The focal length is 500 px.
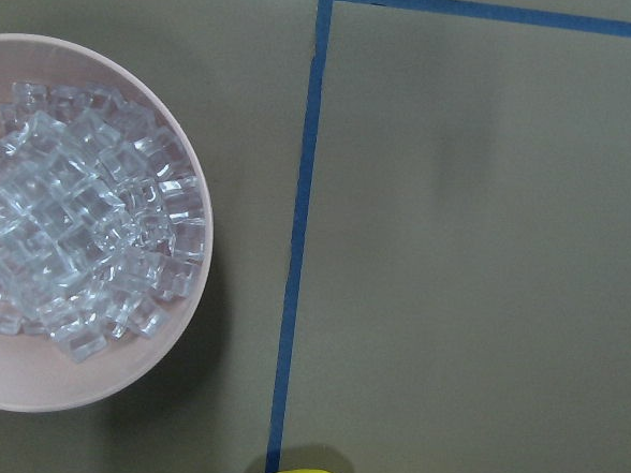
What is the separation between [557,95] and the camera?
35.0cm

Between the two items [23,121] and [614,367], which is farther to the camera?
[614,367]

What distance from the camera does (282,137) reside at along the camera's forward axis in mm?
356

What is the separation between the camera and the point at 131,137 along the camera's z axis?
1.001 ft

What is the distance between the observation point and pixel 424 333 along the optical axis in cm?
36.8

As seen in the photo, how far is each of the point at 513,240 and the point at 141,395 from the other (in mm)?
300

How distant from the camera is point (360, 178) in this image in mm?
358

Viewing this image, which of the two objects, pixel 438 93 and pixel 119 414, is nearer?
pixel 438 93

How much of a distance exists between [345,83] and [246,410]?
0.827 feet

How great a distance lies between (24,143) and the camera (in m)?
0.31

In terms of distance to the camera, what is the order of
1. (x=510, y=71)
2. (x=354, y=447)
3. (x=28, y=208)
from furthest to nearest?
(x=354, y=447) → (x=510, y=71) → (x=28, y=208)

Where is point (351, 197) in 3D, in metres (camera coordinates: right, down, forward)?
(0.026, -0.028, 0.359)

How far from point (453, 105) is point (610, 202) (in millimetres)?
135

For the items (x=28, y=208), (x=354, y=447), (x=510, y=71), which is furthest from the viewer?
(x=354, y=447)

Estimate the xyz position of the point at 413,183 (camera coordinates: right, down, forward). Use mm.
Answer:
(71, -38, 358)

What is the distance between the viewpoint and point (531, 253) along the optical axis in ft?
1.19

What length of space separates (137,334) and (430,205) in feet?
0.72

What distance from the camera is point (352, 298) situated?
1.202ft

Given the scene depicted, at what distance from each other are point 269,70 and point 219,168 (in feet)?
0.26

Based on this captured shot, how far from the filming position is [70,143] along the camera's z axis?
305 mm

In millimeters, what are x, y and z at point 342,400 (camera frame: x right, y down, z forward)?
(21, 124, 374)

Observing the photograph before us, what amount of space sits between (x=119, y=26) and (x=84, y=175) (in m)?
0.12
